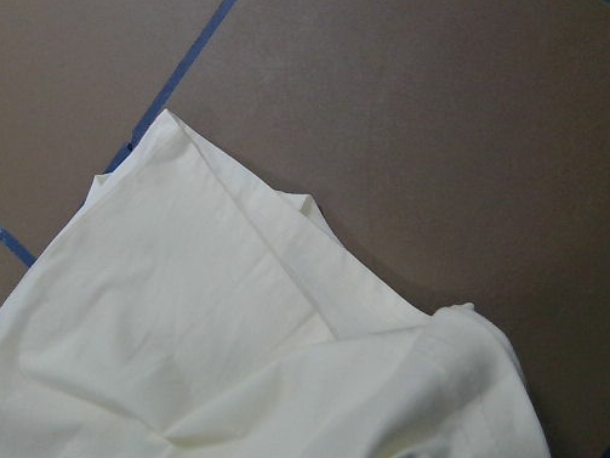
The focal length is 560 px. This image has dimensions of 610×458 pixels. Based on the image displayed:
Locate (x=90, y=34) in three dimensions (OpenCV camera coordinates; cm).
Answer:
(-18.8, -17.0, 49.0)

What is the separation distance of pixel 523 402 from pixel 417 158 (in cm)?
17.2

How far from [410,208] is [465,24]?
0.438 ft

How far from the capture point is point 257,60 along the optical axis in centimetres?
43.3

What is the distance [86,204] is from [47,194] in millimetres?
57

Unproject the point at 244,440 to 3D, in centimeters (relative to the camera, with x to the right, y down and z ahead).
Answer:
(-3.9, 13.7, 36.5)

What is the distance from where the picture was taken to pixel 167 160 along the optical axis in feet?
1.414

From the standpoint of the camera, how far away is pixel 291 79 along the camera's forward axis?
16.55 inches

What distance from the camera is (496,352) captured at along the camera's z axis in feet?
0.915

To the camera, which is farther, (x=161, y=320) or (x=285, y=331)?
(x=161, y=320)

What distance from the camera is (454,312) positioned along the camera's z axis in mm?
298

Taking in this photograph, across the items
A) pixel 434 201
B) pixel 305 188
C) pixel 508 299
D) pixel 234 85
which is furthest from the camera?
pixel 234 85

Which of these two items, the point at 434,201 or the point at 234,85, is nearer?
the point at 434,201

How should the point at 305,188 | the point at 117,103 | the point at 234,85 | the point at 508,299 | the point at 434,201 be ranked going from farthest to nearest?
the point at 117,103 > the point at 234,85 > the point at 305,188 > the point at 434,201 > the point at 508,299

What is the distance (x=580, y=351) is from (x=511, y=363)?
0.263 feet

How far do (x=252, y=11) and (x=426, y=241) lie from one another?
0.750ft

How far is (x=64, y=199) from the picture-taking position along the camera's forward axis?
18.44 inches

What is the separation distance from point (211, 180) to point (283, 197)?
0.055 m

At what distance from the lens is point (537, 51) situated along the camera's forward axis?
1.207 feet

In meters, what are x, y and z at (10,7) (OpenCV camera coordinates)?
(-0.279, -0.209, 0.527)

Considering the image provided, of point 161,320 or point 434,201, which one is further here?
point 161,320

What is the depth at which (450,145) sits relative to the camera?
37.4 centimetres

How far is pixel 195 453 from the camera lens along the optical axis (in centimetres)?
38.1
